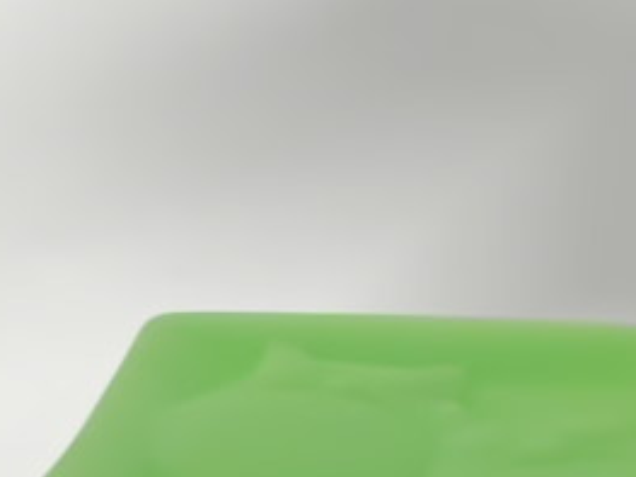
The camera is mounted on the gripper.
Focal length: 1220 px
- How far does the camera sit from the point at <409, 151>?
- 20.1 centimeters
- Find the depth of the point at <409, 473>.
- 8.5 centimeters
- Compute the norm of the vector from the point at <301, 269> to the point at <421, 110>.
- 3.4 centimeters
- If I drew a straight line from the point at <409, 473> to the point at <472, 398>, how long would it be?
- 1.2 centimeters
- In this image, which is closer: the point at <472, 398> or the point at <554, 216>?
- the point at <472, 398>
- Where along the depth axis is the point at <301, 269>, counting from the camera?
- 20.8 centimeters
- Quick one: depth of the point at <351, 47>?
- 19.8 centimeters
